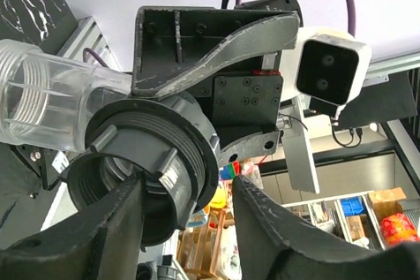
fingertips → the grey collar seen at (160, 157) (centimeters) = 2
